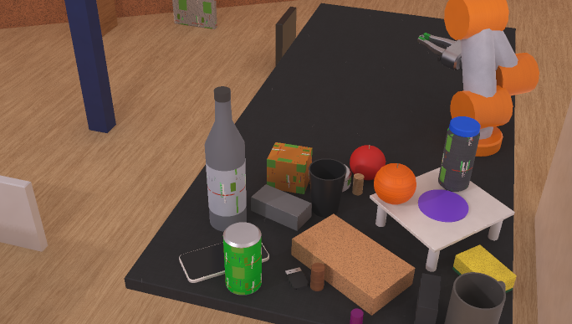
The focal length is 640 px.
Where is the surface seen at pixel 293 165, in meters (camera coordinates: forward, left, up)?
(1.361, -0.015, -0.007)

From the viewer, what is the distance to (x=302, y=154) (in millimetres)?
1387

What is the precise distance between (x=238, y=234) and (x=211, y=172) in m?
0.171

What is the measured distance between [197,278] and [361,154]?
463 millimetres

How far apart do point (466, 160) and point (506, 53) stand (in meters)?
0.391

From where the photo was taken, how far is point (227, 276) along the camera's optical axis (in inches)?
44.78

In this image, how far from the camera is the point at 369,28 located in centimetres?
215.8

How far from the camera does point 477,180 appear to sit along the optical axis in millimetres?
1451

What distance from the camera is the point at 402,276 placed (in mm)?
1134

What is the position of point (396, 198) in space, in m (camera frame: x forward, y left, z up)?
(1.221, -0.212, -0.071)

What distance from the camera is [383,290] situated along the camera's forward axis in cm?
110.7

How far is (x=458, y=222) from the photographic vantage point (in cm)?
121.7

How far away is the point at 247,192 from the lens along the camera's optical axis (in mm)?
1402

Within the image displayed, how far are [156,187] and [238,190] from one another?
1.544 meters

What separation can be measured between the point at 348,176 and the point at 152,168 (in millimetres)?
1611

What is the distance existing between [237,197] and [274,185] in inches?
6.65

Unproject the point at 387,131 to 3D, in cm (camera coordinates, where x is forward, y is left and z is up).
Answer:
(162.1, -25.8, 7.9)

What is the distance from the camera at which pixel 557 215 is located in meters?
2.139
